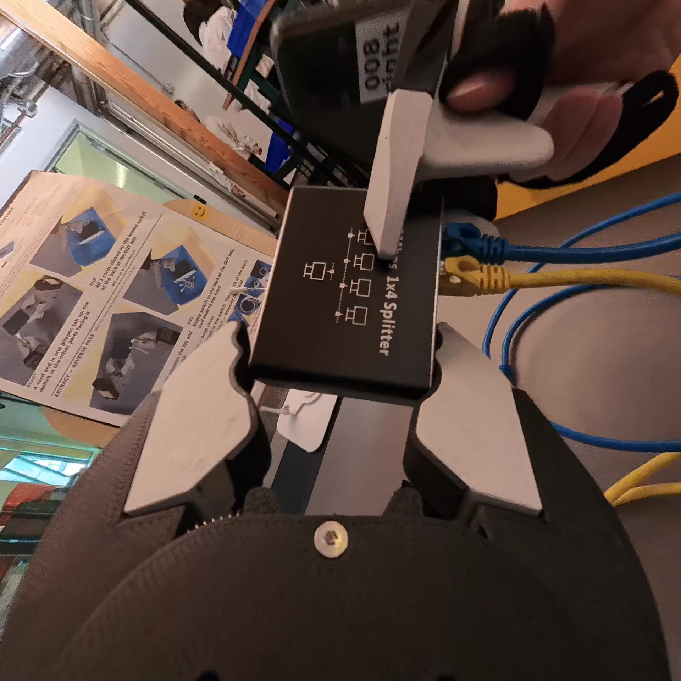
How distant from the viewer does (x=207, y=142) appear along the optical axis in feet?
8.215

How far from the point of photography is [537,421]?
0.076 metres

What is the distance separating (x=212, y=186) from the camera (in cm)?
425.7

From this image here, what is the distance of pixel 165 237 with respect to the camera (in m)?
0.387

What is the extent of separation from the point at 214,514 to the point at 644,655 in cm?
7.7

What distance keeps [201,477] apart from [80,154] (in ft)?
16.307

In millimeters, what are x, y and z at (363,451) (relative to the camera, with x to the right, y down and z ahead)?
(31, 149, 383)

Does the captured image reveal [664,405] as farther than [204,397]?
Yes

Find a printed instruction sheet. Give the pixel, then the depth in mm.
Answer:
[92,294], 355 mm

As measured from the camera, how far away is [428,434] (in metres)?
0.073

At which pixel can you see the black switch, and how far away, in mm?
(346, 294), 103 mm

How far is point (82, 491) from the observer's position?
0.201 feet

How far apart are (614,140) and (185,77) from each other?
6010 mm

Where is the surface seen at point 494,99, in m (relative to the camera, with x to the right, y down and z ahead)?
(0.055, -0.087, 0.102)

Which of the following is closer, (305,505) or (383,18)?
(383,18)

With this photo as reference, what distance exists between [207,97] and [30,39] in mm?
2692

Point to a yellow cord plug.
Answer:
(471, 282)

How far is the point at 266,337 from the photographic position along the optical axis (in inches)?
3.98

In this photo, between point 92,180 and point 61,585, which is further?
point 92,180

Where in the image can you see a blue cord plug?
[468, 243]

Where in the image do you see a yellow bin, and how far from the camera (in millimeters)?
(523, 199), 332 millimeters

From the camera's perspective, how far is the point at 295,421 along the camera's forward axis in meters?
0.531
